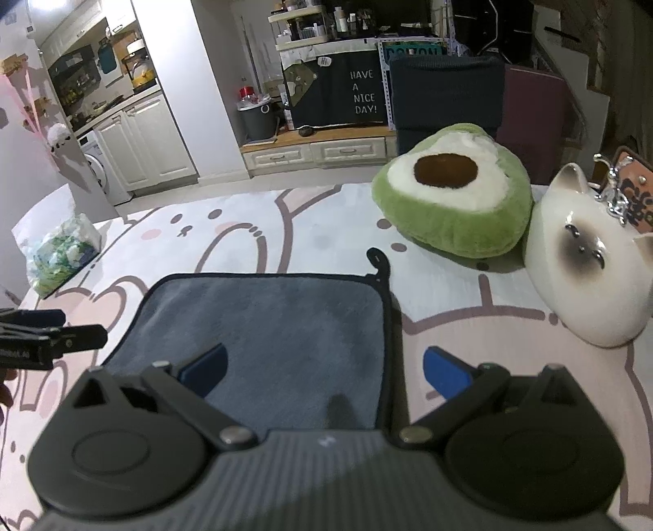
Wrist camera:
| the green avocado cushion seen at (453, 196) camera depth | 25 cm |
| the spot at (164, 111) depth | 175 cm |
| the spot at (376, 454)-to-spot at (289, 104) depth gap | 172 cm |
